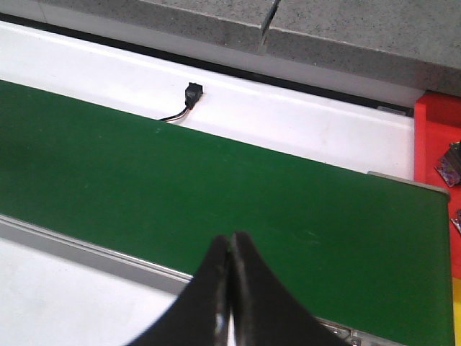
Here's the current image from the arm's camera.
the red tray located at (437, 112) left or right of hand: right
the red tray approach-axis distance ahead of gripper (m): 0.355
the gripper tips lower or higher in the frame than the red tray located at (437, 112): lower
